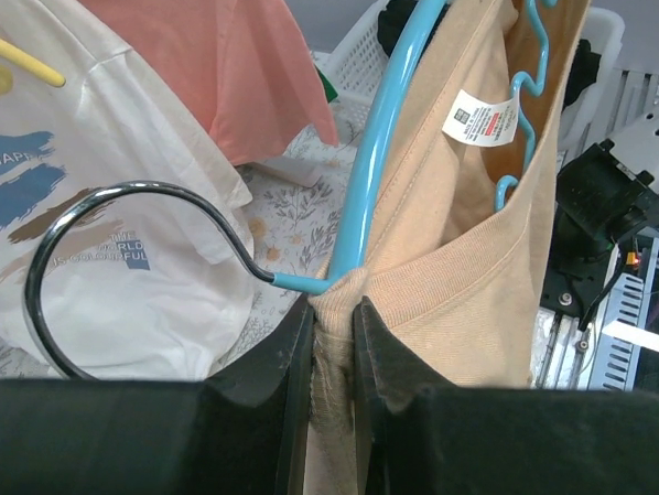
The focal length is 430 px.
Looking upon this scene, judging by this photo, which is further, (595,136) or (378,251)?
(595,136)

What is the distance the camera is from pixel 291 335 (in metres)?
0.104

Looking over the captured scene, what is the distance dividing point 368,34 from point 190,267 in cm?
43.9

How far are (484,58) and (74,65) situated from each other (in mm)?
280

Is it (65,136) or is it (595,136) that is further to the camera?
(595,136)

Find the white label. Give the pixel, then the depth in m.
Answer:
(483, 116), 0.194 m

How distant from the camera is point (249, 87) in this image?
450mm

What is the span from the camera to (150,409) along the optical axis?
0.110 feet

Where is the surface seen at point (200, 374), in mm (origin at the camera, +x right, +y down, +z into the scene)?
(-149, 146, 495)

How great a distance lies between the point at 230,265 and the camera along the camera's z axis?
0.566m

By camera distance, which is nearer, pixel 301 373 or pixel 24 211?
pixel 301 373

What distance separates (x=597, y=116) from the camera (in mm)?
598

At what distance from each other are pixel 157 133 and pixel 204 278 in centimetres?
25.4

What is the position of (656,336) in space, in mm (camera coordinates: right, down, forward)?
(356, 97, 451)

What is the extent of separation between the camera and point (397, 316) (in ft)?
0.491

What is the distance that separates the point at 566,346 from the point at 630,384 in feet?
0.225

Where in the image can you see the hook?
(89, 205)

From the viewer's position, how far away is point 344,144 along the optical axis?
26.67 inches

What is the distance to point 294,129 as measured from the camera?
1.749 feet
